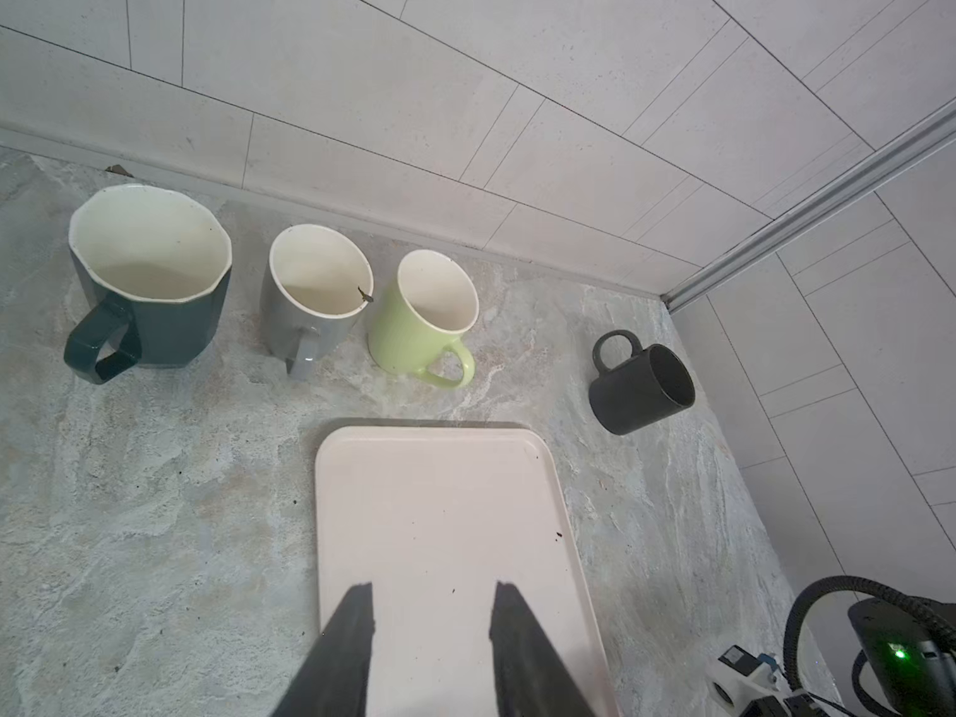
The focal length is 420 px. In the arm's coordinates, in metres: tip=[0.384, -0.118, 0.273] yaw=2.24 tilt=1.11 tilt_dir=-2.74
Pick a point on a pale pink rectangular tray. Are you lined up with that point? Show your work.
Pale pink rectangular tray: at (437, 516)
Going straight down, the gripper lands at: (244, 644)
Gap right in the image ≈ 0.148 m
Gap up in the image ≈ 0.095 m
Image right, in the arm's axes = (cos(yaw), sin(yaw)) = (cos(2.24), sin(2.24)) = (-0.620, 0.784)
Image up, in the arm's axes = (-sin(yaw), cos(yaw)) = (-0.784, -0.620)
Move = gap right × image right + gap up × image up = 0.148 × (-0.620, 0.784) + 0.095 × (-0.784, -0.620) = (-0.166, 0.057) m
New position = tip + move = (0.384, -0.118) + (-0.166, 0.057) = (0.218, -0.061) m
Distance to move = √((-0.166)² + 0.057²) = 0.176 m
Lined up (within 0.02 m)? 0.176 ≥ 0.02, so no
